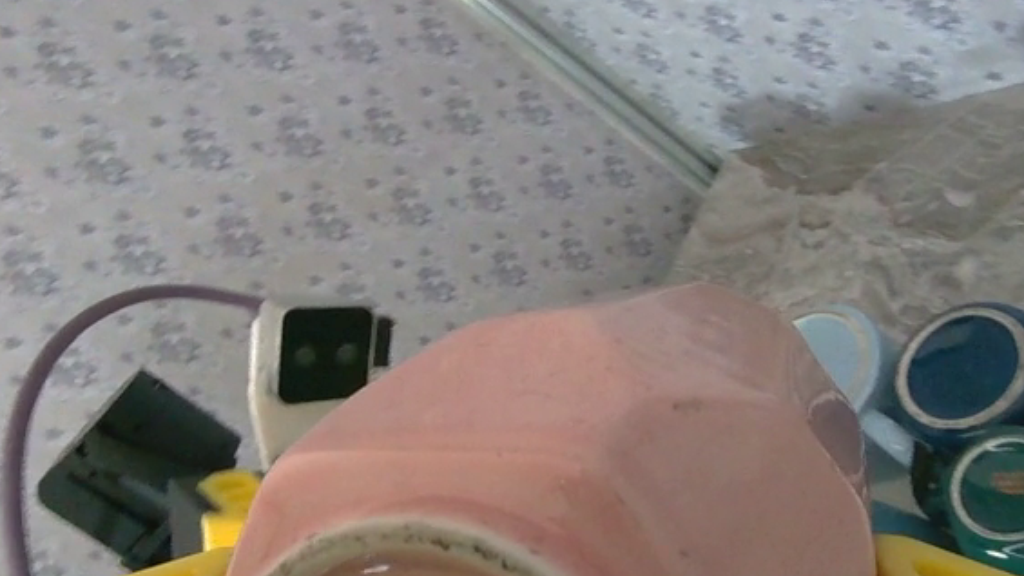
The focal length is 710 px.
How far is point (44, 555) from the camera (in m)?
0.623
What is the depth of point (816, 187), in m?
0.686
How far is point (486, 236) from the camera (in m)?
0.789
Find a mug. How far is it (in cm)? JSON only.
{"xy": [560, 535], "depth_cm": 6.2}
